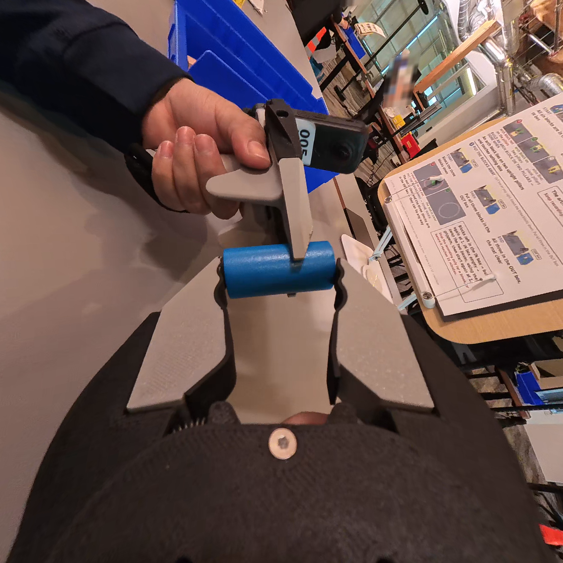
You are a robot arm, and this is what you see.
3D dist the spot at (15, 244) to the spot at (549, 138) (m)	0.638
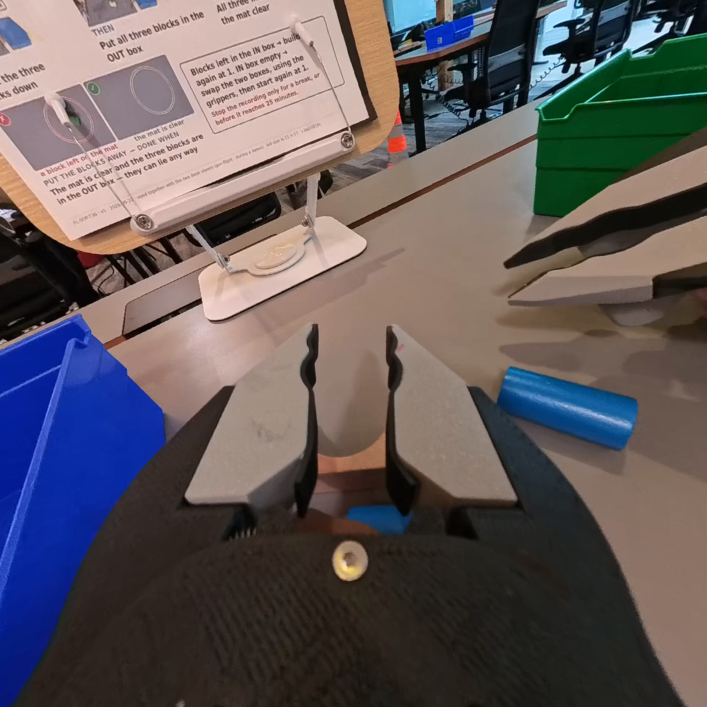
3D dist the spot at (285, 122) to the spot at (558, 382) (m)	0.298
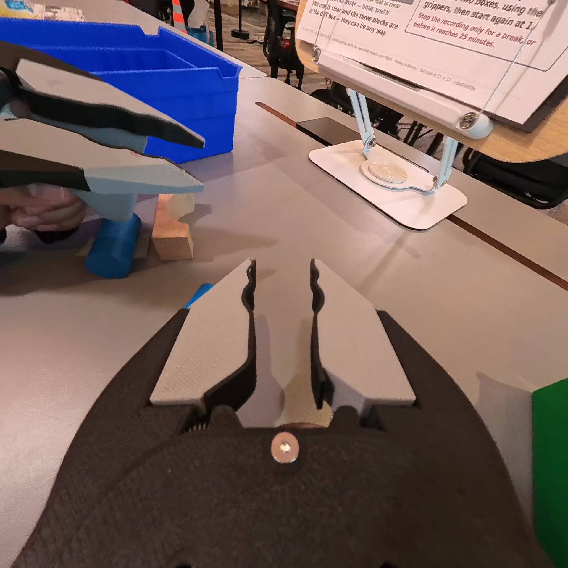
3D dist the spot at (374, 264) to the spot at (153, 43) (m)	0.481
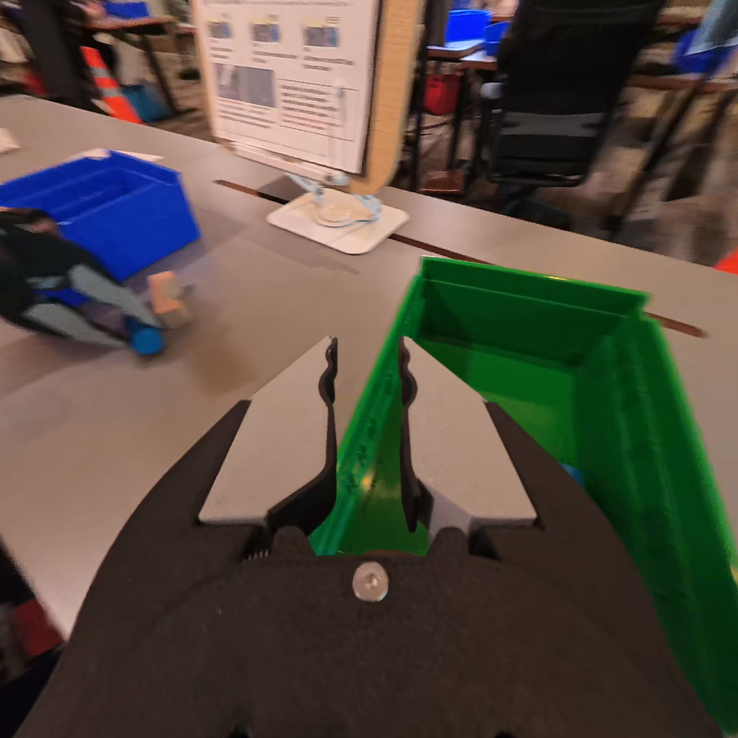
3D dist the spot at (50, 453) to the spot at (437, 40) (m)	2.083
